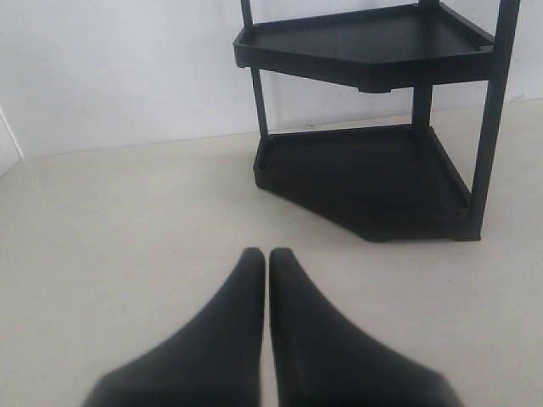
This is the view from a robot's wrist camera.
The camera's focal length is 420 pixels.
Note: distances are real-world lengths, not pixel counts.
distance from the spot at column 335, row 258 to the spot at column 502, row 293 is roughly 6 in
The photo places the spot at column 249, row 133 at a depth of 27 in.
The distance between the lens and the spot at column 477, row 215 is 16 in.
From where the picture was taken, the spot at column 280, row 173 is about 21 in away.
